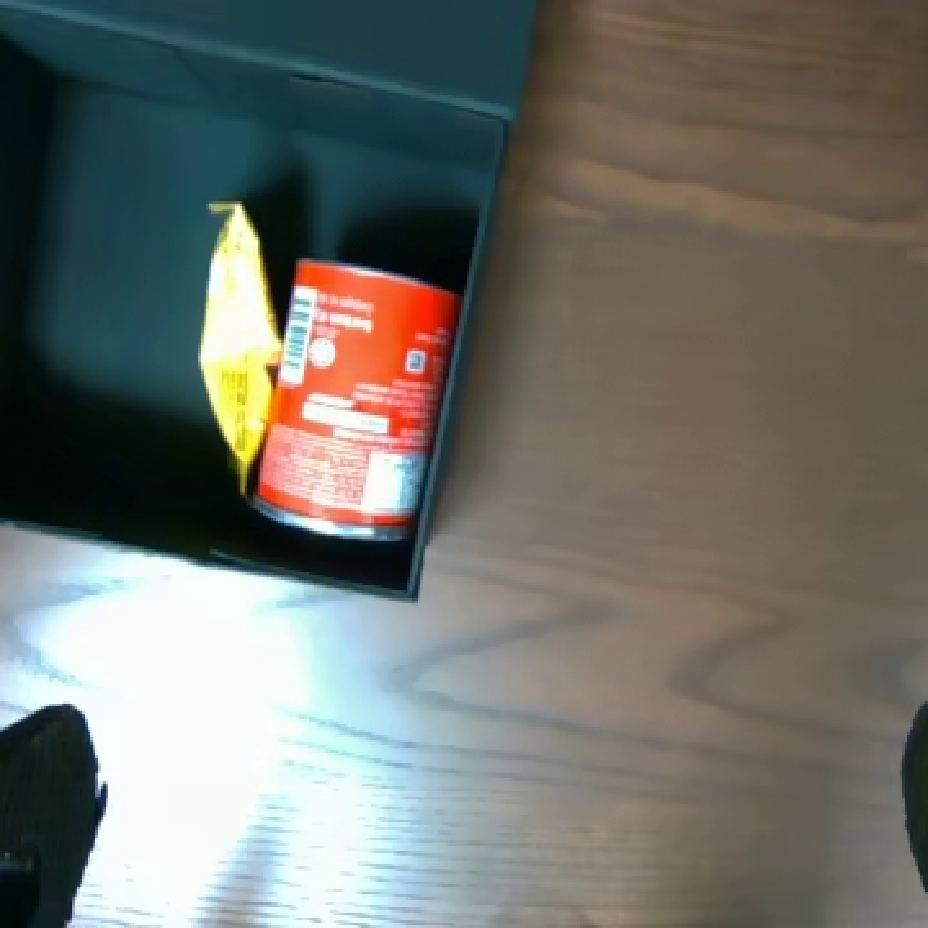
**Which half of the frame is the better place to drop a tool that must not touch the part of the matte dark teal-black square box seen at 143,112, right or left?**
Right

**If the matte dark teal-black square box seen at 143,112 swapped spots with whatever lies at the centre of the frame, would the centre item head right or left?**
Left

**Ignoring the half of the frame that the yellow packet seen at 241,357 is missing from, which half remains to look at, right or left?**
Left

